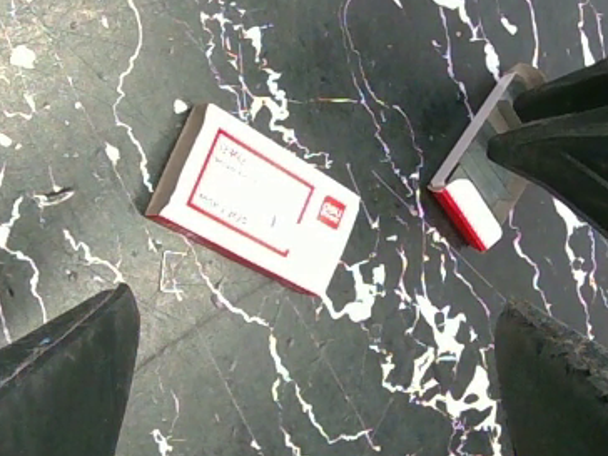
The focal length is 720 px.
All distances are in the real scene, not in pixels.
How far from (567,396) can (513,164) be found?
20.2 cm

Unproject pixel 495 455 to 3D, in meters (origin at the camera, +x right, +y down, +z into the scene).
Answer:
(0.089, 0.105, 0.333)

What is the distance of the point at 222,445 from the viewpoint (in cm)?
24.6

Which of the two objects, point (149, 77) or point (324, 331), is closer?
point (149, 77)

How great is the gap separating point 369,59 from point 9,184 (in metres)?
0.138

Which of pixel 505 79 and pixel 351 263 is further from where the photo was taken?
pixel 505 79

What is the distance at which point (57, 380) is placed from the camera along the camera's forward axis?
0.107 metres

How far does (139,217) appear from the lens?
22.3 centimetres

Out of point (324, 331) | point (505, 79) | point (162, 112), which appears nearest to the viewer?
point (162, 112)

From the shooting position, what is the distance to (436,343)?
0.304m

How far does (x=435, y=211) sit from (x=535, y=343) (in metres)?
0.182

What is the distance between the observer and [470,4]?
0.303 m

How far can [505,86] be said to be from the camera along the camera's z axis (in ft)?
1.036

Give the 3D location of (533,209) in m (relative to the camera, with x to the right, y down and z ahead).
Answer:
(0.108, -0.009, 0.337)

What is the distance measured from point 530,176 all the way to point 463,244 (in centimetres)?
4.1

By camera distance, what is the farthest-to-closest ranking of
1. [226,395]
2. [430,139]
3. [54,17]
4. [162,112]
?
[430,139] > [226,395] > [162,112] > [54,17]

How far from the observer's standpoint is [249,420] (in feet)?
0.825

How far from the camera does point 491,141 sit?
0.975 feet

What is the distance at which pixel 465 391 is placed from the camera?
31.7cm

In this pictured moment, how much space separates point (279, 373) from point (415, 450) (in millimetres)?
81

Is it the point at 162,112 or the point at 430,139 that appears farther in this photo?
the point at 430,139

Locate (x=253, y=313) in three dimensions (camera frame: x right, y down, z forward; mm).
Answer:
(-17, 29, 250)
